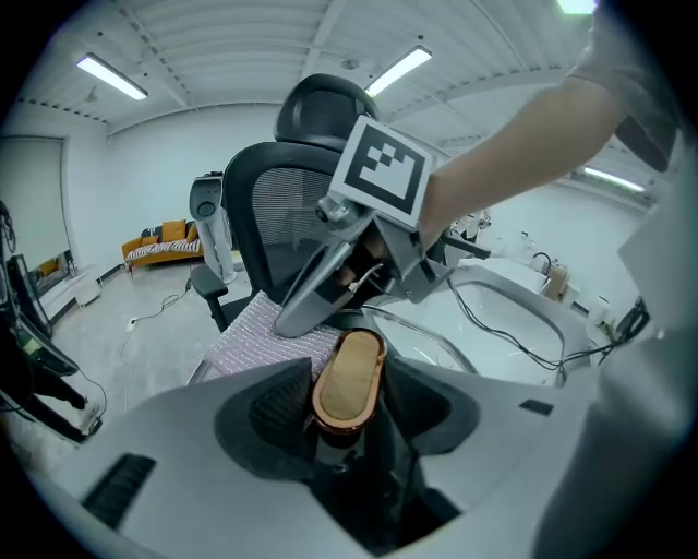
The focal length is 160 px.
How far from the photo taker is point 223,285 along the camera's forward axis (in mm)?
441

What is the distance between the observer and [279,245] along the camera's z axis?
0.32m

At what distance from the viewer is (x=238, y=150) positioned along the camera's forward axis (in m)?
2.12

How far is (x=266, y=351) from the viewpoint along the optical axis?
13.2cm

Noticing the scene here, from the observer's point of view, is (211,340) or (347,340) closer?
(347,340)

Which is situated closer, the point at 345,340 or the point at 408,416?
the point at 408,416

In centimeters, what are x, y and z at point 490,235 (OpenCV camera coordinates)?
(370.6, -112.8, 341.5)

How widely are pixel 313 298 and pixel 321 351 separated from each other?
5.4cm

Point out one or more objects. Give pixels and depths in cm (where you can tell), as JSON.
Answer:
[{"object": "glass lid", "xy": [437, 348]}, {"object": "knob", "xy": [350, 376], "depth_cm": 8.8}]

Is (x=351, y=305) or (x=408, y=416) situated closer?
(x=408, y=416)

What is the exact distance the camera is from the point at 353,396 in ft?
0.25

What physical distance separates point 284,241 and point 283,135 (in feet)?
0.65

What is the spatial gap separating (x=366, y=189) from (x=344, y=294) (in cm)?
7.6

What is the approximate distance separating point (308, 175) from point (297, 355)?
0.28 m

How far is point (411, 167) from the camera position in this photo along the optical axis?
0.325 feet

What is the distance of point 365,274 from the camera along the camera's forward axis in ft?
0.43

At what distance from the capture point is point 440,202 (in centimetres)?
12.2

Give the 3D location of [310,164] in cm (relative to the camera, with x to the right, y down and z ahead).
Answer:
(-6.3, -19.2, 23.9)
